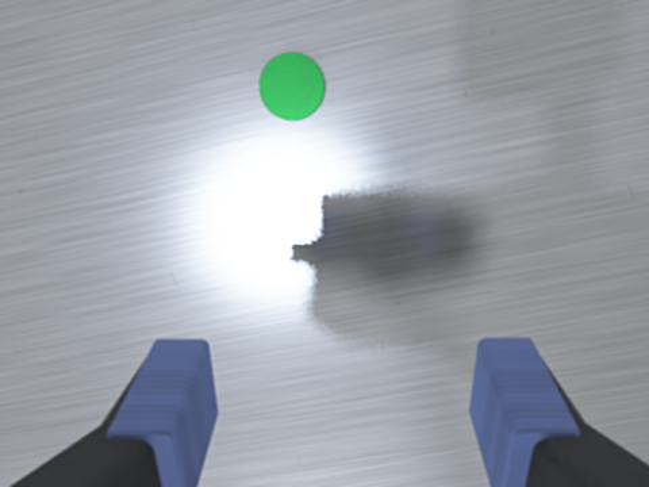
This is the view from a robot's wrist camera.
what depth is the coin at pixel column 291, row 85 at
Depth: 7.2 inches.
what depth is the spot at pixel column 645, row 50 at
Depth: 6.7 inches.
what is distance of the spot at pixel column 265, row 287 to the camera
Close to 7.8 inches.
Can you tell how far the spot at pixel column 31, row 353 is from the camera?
It's roughly 8.4 inches from the lens.
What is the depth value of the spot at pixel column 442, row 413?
Its depth is about 7.9 inches.
